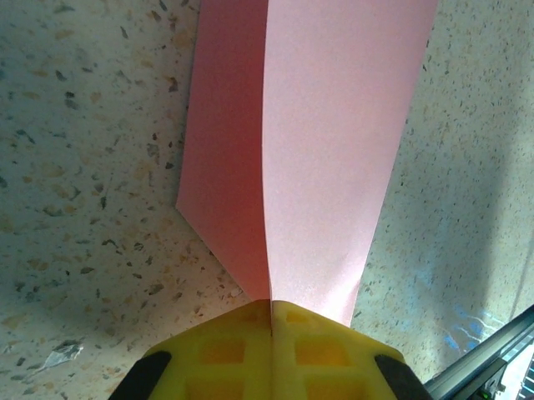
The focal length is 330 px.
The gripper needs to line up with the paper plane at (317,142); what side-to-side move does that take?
1.6 cm to the right or so.
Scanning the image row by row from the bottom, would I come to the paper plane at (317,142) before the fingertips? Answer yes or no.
No.
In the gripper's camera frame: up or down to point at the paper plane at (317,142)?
It's up.
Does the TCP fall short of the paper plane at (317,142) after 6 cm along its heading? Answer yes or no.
No
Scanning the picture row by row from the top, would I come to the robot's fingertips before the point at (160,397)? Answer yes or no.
Yes.
